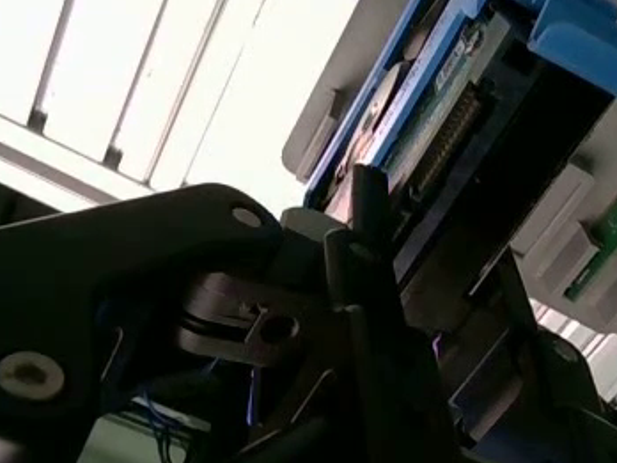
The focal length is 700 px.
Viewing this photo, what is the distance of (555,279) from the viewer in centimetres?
33.9

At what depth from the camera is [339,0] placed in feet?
1.055

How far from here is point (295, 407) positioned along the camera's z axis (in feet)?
0.328

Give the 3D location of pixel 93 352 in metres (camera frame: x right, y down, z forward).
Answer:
(-0.024, 0.013, 0.079)

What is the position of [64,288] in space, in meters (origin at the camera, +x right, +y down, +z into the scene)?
(-0.029, 0.007, 0.086)

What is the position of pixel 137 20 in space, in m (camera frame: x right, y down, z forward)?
(-0.077, -0.096, 0.337)

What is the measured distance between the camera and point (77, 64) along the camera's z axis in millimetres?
349

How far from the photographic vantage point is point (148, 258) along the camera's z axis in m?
0.097

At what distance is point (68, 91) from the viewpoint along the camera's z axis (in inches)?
14.00

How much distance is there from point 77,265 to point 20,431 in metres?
0.028

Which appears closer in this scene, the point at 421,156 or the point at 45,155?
the point at 421,156

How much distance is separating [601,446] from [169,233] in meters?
0.068

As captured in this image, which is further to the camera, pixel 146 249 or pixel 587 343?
pixel 587 343

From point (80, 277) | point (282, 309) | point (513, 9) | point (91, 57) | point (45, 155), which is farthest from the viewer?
point (45, 155)

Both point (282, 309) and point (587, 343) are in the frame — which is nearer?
point (282, 309)

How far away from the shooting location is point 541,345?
0.398 feet

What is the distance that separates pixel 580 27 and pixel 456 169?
3.3 cm

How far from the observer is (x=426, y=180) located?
0.140 meters

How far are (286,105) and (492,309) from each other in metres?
0.228

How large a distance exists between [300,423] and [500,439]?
4.6 centimetres

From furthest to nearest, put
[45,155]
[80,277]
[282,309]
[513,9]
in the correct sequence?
[45,155]
[513,9]
[282,309]
[80,277]

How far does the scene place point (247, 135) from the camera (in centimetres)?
35.4

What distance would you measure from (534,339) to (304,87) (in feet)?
0.780
